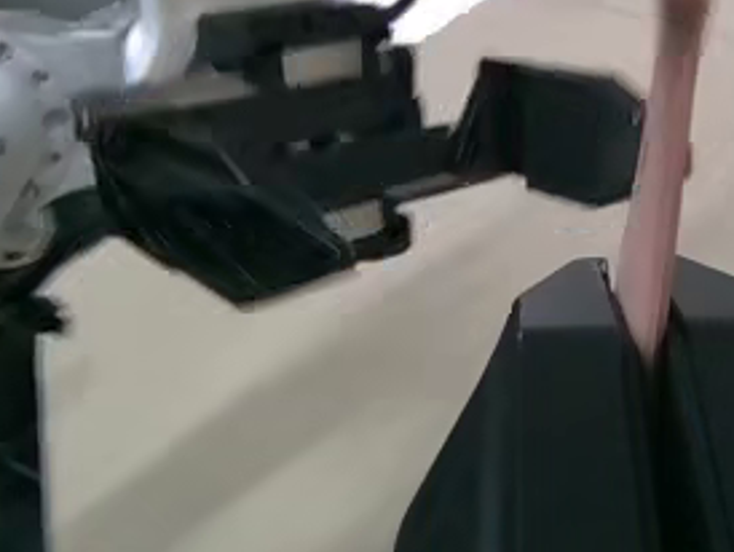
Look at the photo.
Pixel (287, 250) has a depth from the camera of 20.0 centimeters.
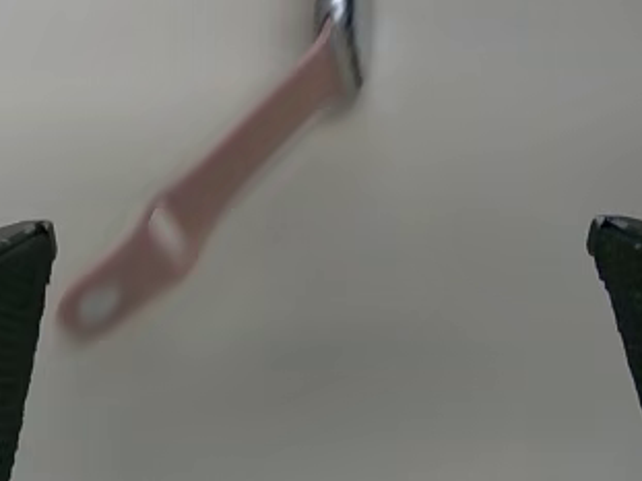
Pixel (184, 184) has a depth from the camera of 19.7 centimeters.
